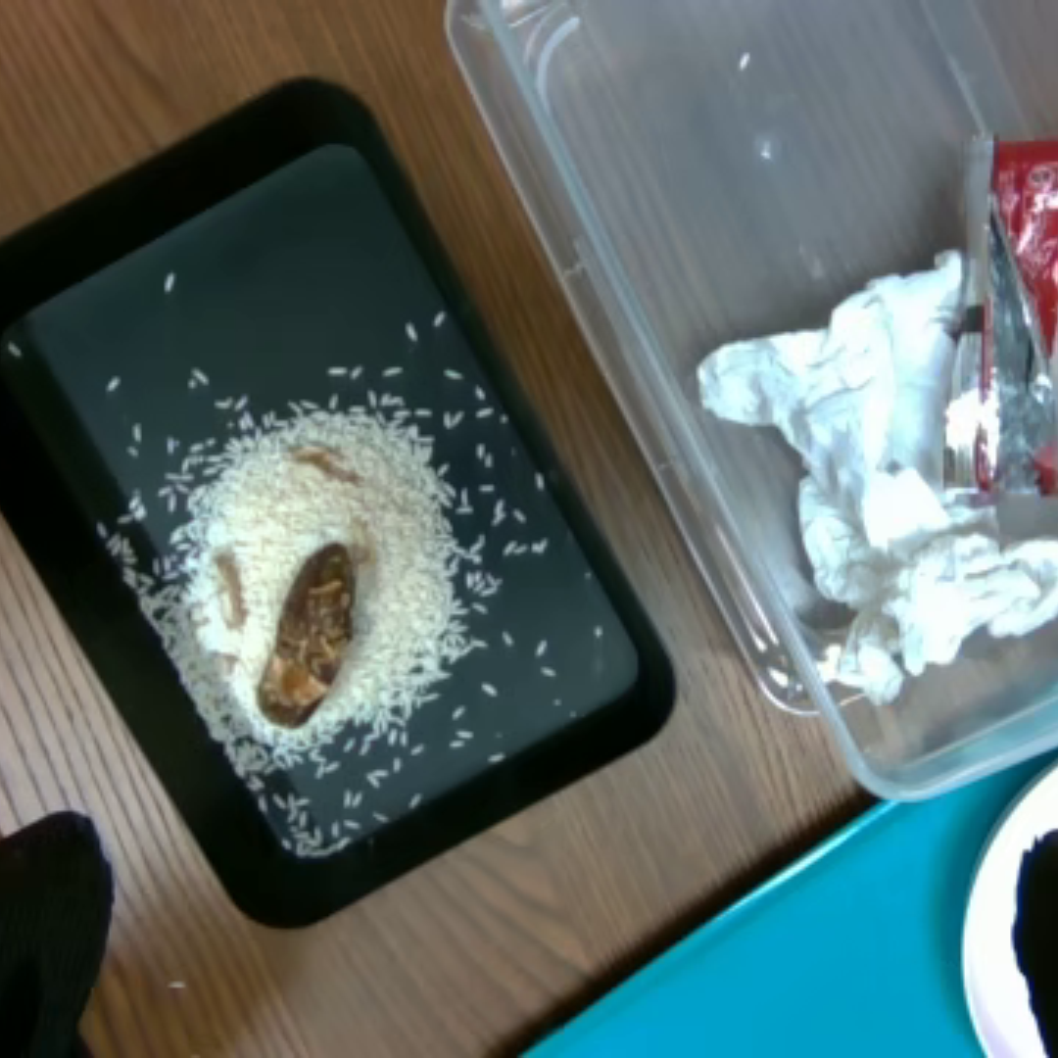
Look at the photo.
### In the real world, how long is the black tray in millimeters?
282 millimetres

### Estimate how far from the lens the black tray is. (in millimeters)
368 millimetres

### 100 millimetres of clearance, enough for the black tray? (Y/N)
N

